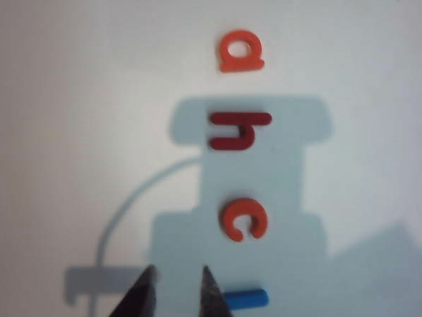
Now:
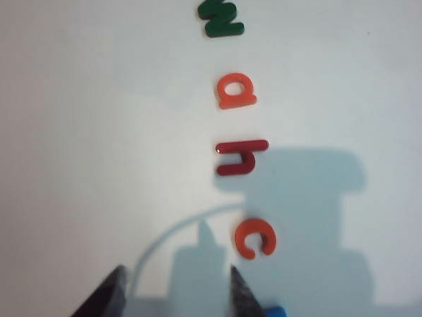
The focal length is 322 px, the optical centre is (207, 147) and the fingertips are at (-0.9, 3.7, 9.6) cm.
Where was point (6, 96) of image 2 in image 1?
out of view
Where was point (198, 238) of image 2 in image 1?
[181, 208]
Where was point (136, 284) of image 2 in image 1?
[104, 251]
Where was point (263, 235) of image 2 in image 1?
[254, 217]
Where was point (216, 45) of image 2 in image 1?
out of view
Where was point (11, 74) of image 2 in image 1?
out of view
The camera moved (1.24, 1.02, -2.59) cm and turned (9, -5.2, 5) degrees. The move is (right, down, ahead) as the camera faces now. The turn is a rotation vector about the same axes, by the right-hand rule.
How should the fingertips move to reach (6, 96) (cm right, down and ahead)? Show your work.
Match in image 1: out of view, so can't triangulate
Estimated depth ~ 22.3 cm
Right of the camera = (x - centre x) * depth / focal length = (6 - 207) * 22.3 / 322 = -13.9 cm
Down from the camera = (y - centre y) * depth / focal length = (96 - 147) * 22.3 / 322 = -3.5 cm
Offset = (right, down, depth) - fingertips = (-13.9, -3.5, 22.3) - (-0.9, 3.7, 9.6) = (-13.0, -7.2, 12.7) cm
Would the fingertips close on that exact spot? no
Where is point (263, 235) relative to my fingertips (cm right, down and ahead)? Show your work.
Match in image 1: (254, 217)
Lens distortion: small
Without the rotation = (254, 217) rotated by (-9, 5.2, -5) degrees = (296, 268)
Parallax in x = 296 - 263 = 33 px
Pixels from centre = 296 - 207 = 89 px
Depth = (focal length * move right - pixels from centre * move ahead) / parallax = (322 * 1.24 - 89 * (-2.59)) / 33 = (399.28 - (-230.51)) / 33 = 629.79 / 33 = 19.1 cm
Right of the camera = (x - centre x) * depth / focal length = (263 - 207) * 19.1 / 322 = 3.3 cm
Down from the camera = (y - centre y) * depth / focal length = (235 - 147) * 19.1 / 322 = 5.2 cm
Offset = (right, down, depth) - fingertips = (3.3, 5.2, 19.1) - (-0.9, 3.7, 9.6) = (4.2, 1.5, 9.5) cm
Would the fingertips close on that exact spot? no
